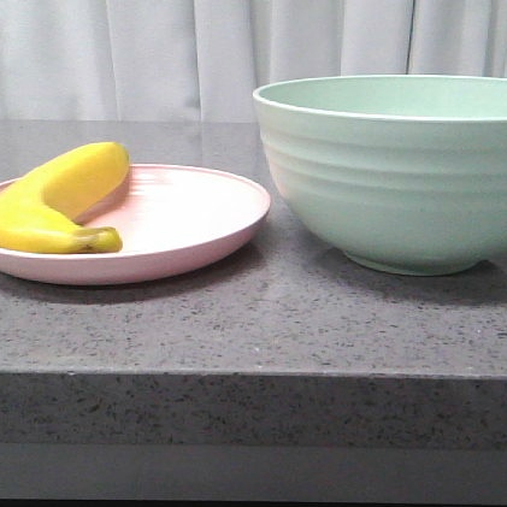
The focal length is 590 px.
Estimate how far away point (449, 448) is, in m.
0.29
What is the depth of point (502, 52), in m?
0.83
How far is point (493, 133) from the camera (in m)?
0.25
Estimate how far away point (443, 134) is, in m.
0.26
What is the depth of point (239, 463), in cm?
29.5
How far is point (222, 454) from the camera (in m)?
0.29
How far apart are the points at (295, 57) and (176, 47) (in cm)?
16.2
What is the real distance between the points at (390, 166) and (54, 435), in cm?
19.4
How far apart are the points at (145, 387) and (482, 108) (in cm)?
30.9
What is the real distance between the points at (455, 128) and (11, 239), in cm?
22.1
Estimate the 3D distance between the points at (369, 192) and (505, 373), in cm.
10.2
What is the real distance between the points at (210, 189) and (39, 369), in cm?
23.7
